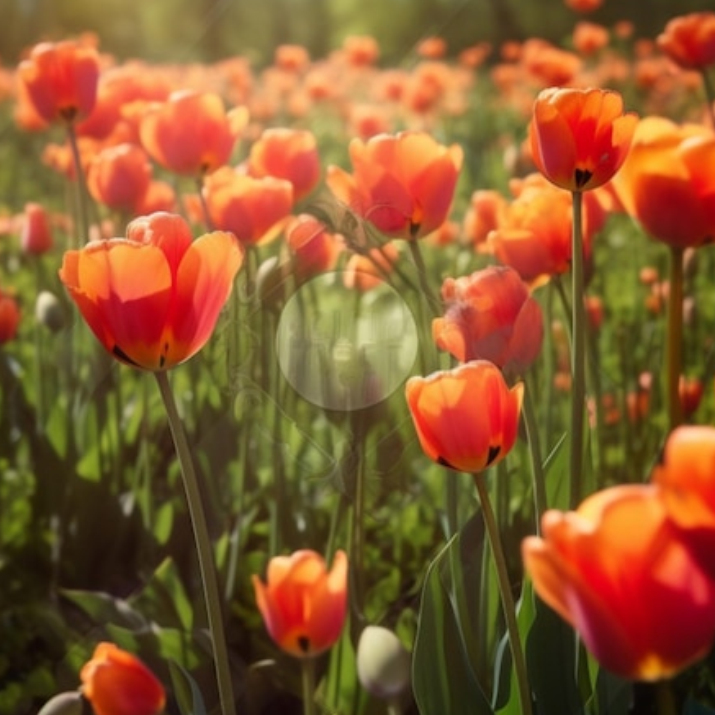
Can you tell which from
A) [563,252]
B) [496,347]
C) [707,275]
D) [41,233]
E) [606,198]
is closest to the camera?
[496,347]

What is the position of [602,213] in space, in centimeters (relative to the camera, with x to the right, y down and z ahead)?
(27, -16, 138)

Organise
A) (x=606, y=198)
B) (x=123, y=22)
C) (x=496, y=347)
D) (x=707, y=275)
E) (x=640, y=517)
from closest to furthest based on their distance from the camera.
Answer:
(x=640, y=517) → (x=496, y=347) → (x=606, y=198) → (x=707, y=275) → (x=123, y=22)

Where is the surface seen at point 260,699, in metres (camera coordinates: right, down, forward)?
(-0.11, 0.39, 1.39)

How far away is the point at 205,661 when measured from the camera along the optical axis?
4.37 ft

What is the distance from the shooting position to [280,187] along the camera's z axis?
4.16ft

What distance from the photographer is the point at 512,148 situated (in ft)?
7.49

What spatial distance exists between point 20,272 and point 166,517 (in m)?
1.77

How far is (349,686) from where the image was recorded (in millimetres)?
1240

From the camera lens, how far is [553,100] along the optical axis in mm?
913

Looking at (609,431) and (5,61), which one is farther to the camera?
(5,61)

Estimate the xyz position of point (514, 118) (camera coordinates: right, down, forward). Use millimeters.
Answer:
(627, -953, 4922)

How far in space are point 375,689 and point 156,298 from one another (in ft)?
0.96

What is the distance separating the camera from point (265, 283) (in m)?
1.34

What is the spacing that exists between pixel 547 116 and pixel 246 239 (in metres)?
0.48

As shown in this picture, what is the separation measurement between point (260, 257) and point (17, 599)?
72 cm

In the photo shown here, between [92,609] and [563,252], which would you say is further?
[92,609]

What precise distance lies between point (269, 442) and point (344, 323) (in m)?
0.23

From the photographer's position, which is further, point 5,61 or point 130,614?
point 5,61

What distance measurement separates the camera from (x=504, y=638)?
1028 mm

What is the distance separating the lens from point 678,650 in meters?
0.58

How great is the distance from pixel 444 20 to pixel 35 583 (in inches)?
238

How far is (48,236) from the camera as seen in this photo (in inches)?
71.9
